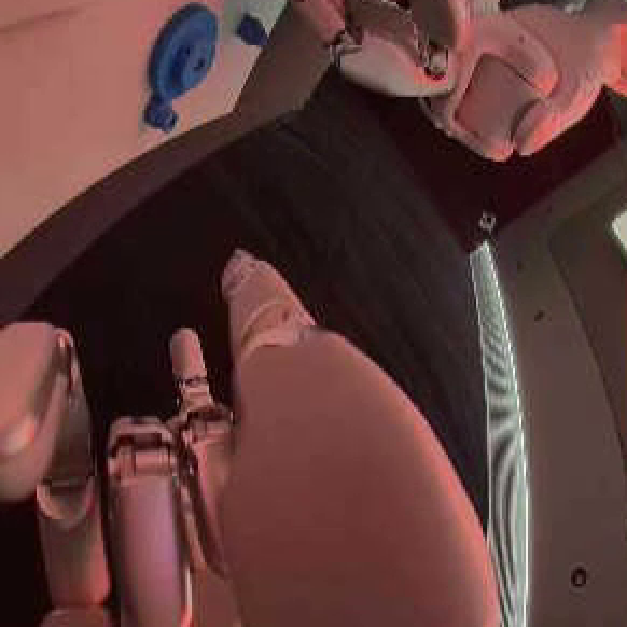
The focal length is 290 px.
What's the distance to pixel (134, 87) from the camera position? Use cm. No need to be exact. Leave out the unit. 16
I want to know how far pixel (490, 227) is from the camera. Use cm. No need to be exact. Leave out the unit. 268
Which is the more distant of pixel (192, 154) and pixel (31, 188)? pixel (192, 154)
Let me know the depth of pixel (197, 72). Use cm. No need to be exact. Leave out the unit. 18
